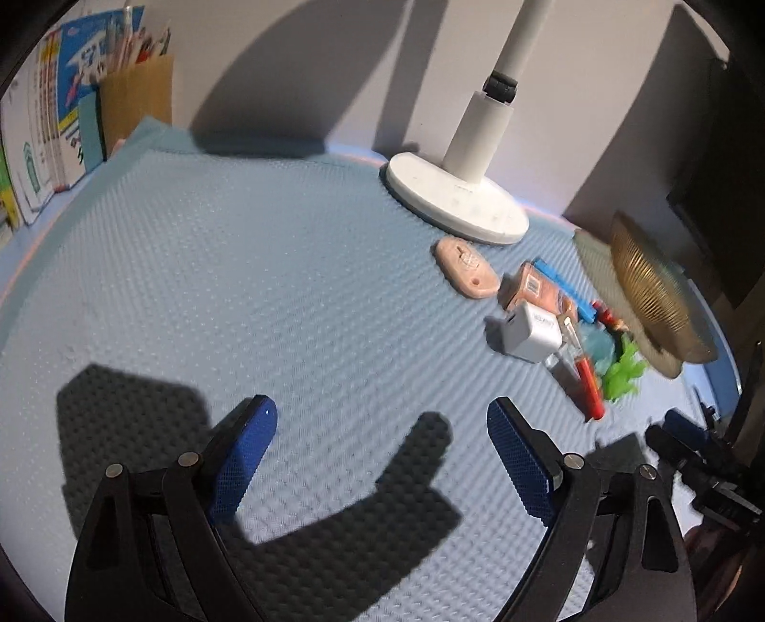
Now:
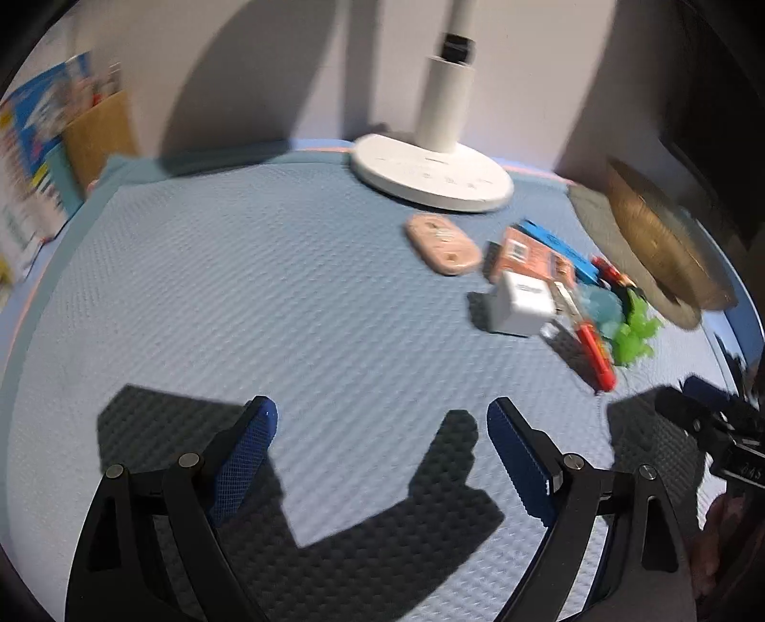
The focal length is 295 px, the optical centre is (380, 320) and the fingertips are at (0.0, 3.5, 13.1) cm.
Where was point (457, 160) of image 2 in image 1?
[483, 192]
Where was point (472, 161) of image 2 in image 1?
[495, 195]
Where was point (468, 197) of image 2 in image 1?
[490, 228]
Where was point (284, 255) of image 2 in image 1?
[312, 254]
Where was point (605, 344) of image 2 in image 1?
[597, 379]
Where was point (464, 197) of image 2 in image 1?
[487, 227]
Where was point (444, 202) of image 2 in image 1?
[468, 229]
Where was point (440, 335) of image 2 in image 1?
[458, 351]
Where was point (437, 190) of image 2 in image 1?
[464, 217]
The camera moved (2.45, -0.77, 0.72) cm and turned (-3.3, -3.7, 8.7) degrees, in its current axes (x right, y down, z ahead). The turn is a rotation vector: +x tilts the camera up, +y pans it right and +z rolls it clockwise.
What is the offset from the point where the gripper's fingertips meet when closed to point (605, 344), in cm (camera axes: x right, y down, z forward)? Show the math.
Same point in image 1: (597, 379)
Lens distortion: too large to triangulate
Estimated depth ~ 15.8 cm
Right of the camera ~ 15.4 cm
Down from the camera ~ 1.6 cm
From the fingertips = (right, down, depth) - fingertips = (15.4, 1.6, 15.8) - (0.0, 3.5, 13.1) = (15.4, -1.9, 2.7) cm
Is that point where the fingertips would close? no
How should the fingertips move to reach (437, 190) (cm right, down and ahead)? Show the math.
Same point in image 1: (464, 217)
Lens distortion: small
Corrected for the turn = (464, 217) rotated by (3.3, 3.7, -8.7) degrees = (468, 182)
Parallax in x = 468 - 437 = 31 px
Pixels from centre = 468 - 380 = 88 px
Depth = (focal length * move right - pixels from centre * move ahead) / parallax = (295 * 2.45 - 88 * 0.72) / 31 = (722.75 - 63.36) / 31 = 659.39 / 31 = 21.3 cm
Right of the camera ~ 4.5 cm
Down from the camera ~ -10.2 cm
From the fingertips = (right, down, depth) - fingertips = (4.5, -10.2, 21.3) - (0.0, 3.5, 13.1) = (4.5, -13.7, 8.2) cm
Is that point where the fingertips would close? no
